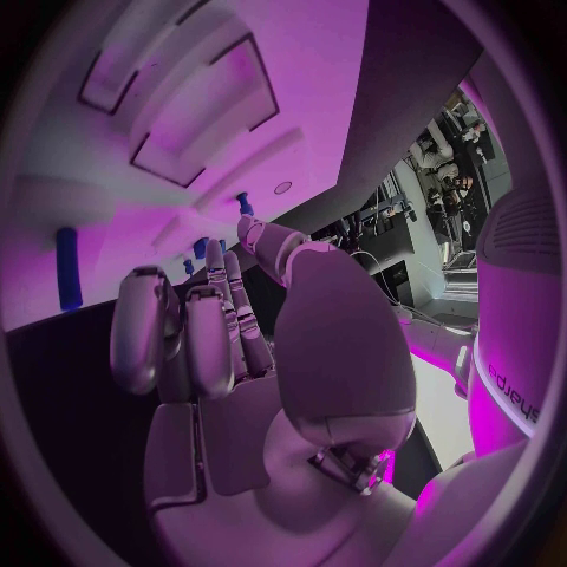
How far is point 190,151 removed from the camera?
0.210 ft

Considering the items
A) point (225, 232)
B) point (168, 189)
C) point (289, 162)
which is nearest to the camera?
point (168, 189)

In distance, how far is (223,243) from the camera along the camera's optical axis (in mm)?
233

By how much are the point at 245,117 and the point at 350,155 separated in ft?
0.604

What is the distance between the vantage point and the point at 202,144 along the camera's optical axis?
6.5 cm

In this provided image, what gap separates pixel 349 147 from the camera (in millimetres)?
162

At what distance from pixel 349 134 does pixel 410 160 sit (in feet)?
10.764

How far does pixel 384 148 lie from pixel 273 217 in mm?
213

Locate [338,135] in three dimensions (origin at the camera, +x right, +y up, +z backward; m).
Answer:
(0.058, 0.118, -0.128)

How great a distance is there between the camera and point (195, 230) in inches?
6.56

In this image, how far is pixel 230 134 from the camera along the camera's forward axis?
68 mm

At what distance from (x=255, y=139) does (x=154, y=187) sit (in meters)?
0.079

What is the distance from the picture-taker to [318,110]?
92 millimetres

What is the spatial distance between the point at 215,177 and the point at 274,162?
0.051m

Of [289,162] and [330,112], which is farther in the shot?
[289,162]

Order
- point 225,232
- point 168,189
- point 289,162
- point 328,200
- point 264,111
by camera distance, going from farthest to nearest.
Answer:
point 328,200
point 225,232
point 289,162
point 168,189
point 264,111

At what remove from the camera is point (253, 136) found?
9.5cm

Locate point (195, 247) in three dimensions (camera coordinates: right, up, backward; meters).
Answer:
(-0.112, 0.037, -0.190)

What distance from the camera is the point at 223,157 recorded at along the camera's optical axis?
100 mm

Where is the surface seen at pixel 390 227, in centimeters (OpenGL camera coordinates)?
(101.0, 40.5, -122.9)

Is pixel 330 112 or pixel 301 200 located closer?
pixel 330 112

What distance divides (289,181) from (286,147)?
56 millimetres

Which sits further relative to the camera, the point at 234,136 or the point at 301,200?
the point at 301,200
